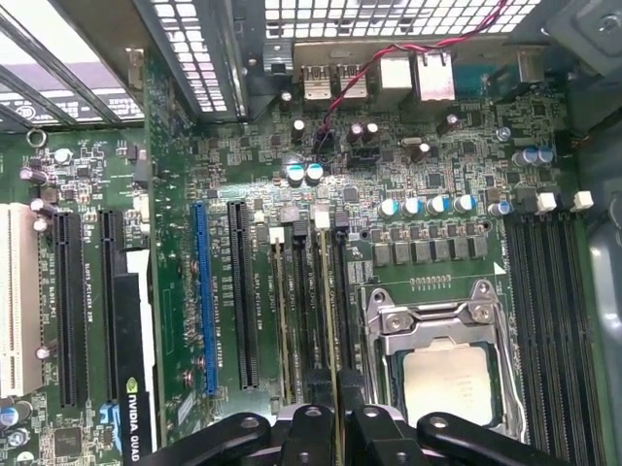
Please tell me the depth of point 200,375 as seen from the camera.
[a] 16.5 cm
[b] 9.3 cm
=> a
distance from point 261,276 to the socket at pixel 442,373?
[a] 4.8 cm
[b] 10.1 cm
=> b
Distance, point 93,249 to point 43,55?
[a] 8.9 cm
[b] 3.8 cm
[c] 13.6 cm
[d] 5.9 cm
=> a
Looking at this photo, is point 43,55 or point 250,267 farther from where the picture was taken?
[a] point 43,55
[b] point 250,267
=> b
distance from camera to the socket at pixel 442,373?
[a] 4.1 cm
[b] 6.8 cm
[c] 11.3 cm
[d] 18.8 cm
=> d
